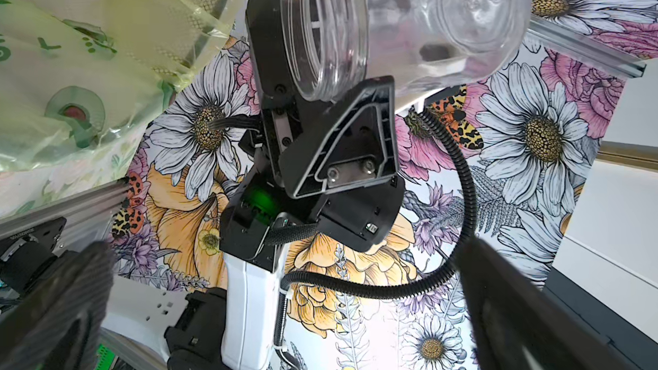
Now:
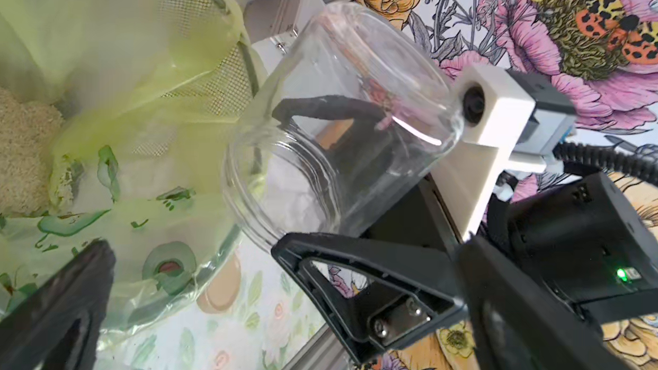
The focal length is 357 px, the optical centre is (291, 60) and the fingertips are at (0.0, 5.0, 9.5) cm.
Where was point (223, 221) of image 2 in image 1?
[143, 96]
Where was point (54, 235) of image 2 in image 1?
out of view
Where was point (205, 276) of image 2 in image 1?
[109, 140]
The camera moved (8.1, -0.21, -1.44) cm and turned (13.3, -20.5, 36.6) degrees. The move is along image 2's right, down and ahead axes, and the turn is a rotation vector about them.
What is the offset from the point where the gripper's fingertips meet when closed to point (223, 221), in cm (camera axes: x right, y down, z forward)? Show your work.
In image 1: (143, 96)
Lens distortion: small
Without the rotation = (143, 96) rotated by (-13.3, 20.5, -36.6) degrees = (342, 218)
Shift in x = 342 - 223 = 119 px
Pixels from centre = 342 - 291 = 51 px
Depth = (focal length · move right - pixels from centre · move ahead) / shift = (357 · 8.1 - 51 · (-1.44)) / 119 = (2891.7 - (-73.44)) / 119 = 2965.14 / 119 = 24.9 cm
Right of the camera ≈ -4.7 cm
Down from the camera ≈ 10.5 cm
From the fingertips = (right, down, depth) - fingertips = (-4.7, 10.5, 24.9) - (0.0, 5.0, 9.5) = (-4.7, 5.5, 15.4) cm
Would closing now pinch that exact spot? no
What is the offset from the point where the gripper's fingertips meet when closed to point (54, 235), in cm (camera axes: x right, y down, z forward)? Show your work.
In image 1: out of view, so can't triangulate
Depth ≈ 26.8 cm
Right of the camera ≈ -17.8 cm
Down from the camera ≈ 12.3 cm
From the fingertips = (right, down, depth) - fingertips = (-17.8, 12.3, 26.8) - (0.0, 5.0, 9.5) = (-17.8, 7.3, 17.3) cm
Would closing now pinch that exact spot? no
